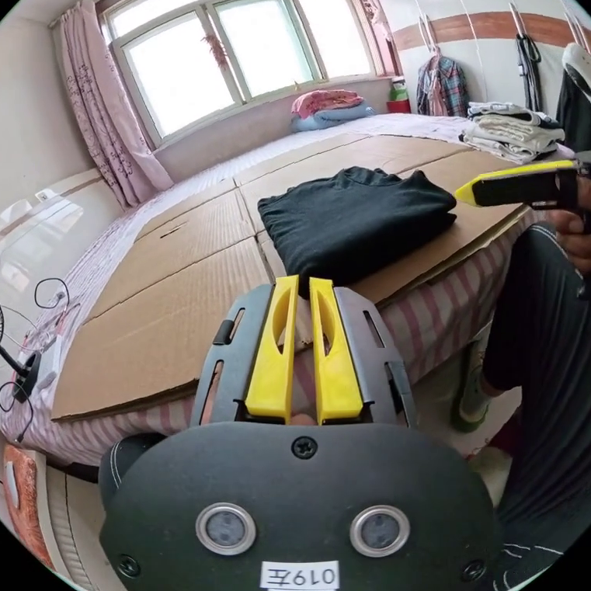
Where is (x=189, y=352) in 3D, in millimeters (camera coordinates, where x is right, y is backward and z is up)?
(-150, -286, -83)

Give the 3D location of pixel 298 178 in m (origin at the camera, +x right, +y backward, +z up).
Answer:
(0.011, -0.702, 0.413)

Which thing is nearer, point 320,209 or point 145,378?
point 145,378

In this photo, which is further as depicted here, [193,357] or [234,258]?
[234,258]

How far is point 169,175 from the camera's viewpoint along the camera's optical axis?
2050 mm

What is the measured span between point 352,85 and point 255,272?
3.226 meters

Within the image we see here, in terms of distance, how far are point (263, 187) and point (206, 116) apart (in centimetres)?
235.7

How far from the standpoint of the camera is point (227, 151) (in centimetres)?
211.4

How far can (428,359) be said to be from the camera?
358 millimetres

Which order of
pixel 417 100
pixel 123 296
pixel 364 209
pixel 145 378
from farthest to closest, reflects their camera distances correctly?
pixel 417 100 → pixel 123 296 → pixel 364 209 → pixel 145 378

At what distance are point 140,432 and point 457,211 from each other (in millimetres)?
687

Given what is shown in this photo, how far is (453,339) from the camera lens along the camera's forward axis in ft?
1.208

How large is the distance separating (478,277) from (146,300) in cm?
66.4

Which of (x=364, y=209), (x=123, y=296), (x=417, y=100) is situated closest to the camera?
(x=364, y=209)

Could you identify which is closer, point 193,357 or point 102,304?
point 193,357

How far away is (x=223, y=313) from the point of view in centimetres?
32.4

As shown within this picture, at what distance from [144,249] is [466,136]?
142.1 centimetres

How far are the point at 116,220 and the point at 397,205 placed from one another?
2.444 metres

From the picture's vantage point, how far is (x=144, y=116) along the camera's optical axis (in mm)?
1675

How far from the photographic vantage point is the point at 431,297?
295 mm

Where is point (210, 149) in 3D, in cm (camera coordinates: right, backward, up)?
(-99.5, -205.2, 166.2)

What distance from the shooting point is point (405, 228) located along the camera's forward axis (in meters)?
0.280

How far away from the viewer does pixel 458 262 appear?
0.269 meters
